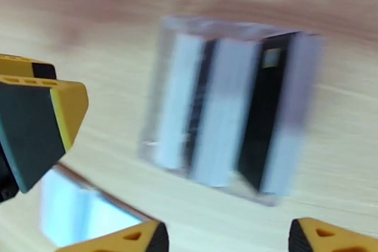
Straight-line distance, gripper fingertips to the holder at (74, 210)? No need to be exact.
25 cm

